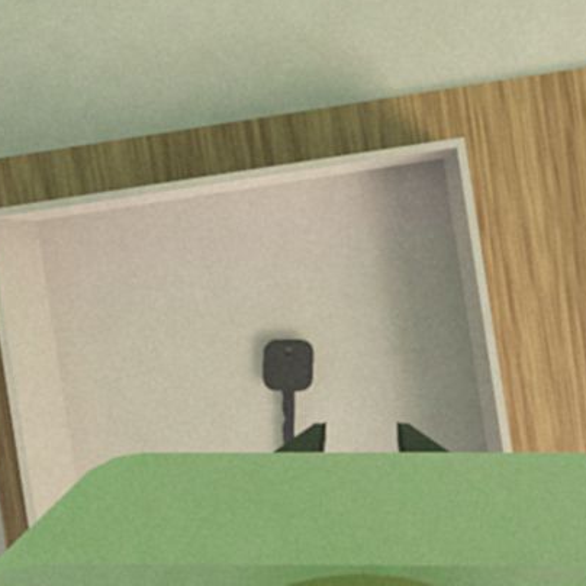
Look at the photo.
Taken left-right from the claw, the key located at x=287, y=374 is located 3.2 cm to the left.
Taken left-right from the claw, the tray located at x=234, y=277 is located 5.7 cm to the left.
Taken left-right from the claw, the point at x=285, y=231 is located 3.4 cm to the left.
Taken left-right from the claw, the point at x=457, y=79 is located 4.4 cm to the right.
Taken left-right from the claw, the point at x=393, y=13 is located 1.5 cm to the right.
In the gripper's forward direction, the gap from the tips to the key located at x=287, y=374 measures 8.1 cm.
